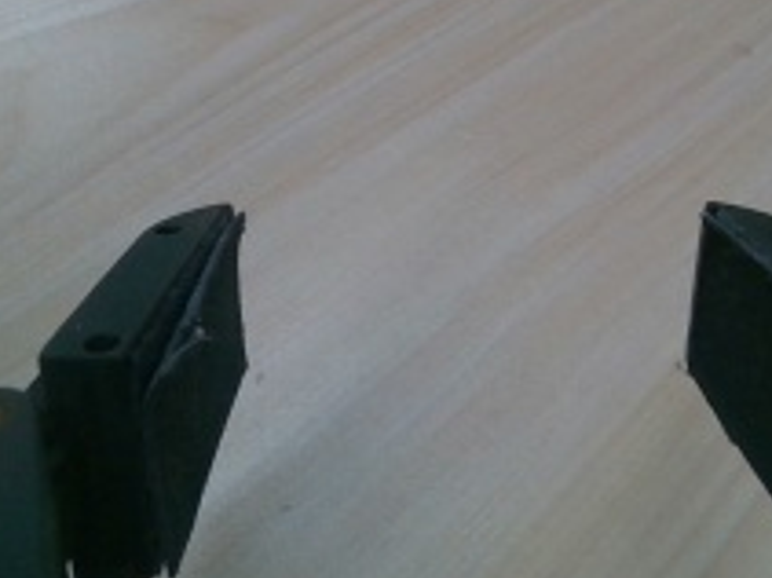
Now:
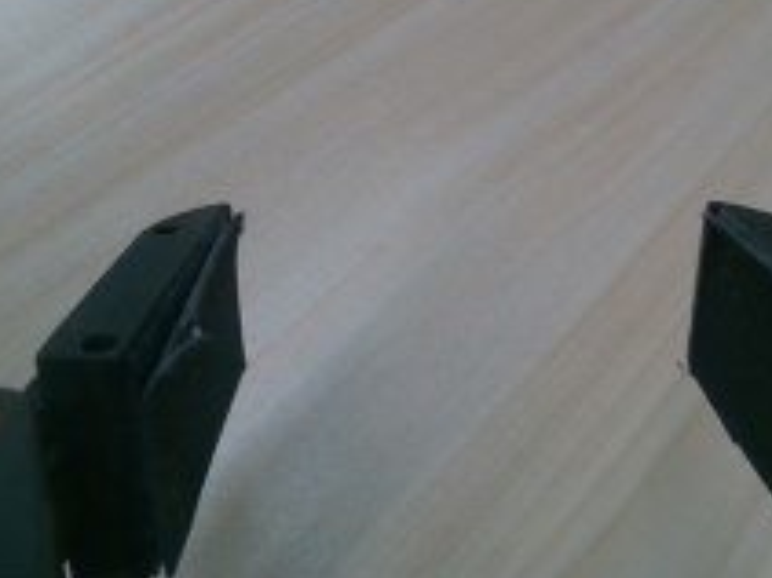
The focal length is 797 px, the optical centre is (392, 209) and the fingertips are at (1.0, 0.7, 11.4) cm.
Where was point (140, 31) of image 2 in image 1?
[249, 77]
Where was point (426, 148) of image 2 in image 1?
[516, 200]
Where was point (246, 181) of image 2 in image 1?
[346, 227]
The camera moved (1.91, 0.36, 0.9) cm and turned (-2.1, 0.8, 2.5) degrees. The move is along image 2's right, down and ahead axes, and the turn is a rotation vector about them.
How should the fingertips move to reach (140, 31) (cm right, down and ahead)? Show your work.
Same point in image 1: (249, 77)
Lens distortion: small
With the camera's turn undone = (249, 77) rotated by (2.1, -0.8, -2.5) degrees = (230, 53)
Parallax in x = 230 − 140 = 90 px
Pixels from centre = 230 − 392 = -162 px
Depth = (focal length × move right − pixels from centre × move ahead) ÷ parallax = (797 × 1.91 − (-162) × 0.9) ÷ 90 = (1522.27 − (-145.8)) ÷ 90 = 1668.07 ÷ 90 = 18.5 cm
Right of the camera = (x − centre x) × depth ÷ focal length = (140 − 392) × 18.5 ÷ 797 = -5.8 cm
Down from the camera = (y − centre y) × depth ÷ focal length = (31 − 209) × 18.5 ÷ 797 = -4.1 cm
From the fingertips = (right, down, depth) − fingertips = (-5.8, -4.1, 18.5) − (1.0, 0.7, 11.4) = (-6.8, -4.8, 7.1) cm
Would the fingertips close on that exact spot? no
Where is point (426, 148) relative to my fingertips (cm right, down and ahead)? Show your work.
Same point in image 1: (516, 200)
Lens distortion: small
With the camera's turn undone = (516, 200) rotated by (2.1, -0.8, -2.5) degrees = (504, 166)
Parallax in x = 504 − 426 = 78 px
Pixels from centre = 504 − 392 = 112 px
Depth = (focal length × move right − pixels from centre × move ahead) ÷ parallax = (797 × 1.91 − 112 × 0.9) ÷ 78 = (1522.27 − 100.8) ÷ 78 = 1421.47 ÷ 78 = 18.2 cm
Right of the camera = (x − centre x) × depth ÷ focal length = (426 − 392) × 18.2 ÷ 797 = 0.8 cm
Down from the camera = (y − centre y) × depth ÷ focal length = (148 − 209) × 18.2 ÷ 797 = -1.4 cm
From the fingertips = (right, down, depth) − fingertips = (0.8, -1.4, 18.2) − (1.0, 0.7, 11.4) = (-0.2, -2.1, 6.8) cm
Would the fingertips close on that exact spot? no
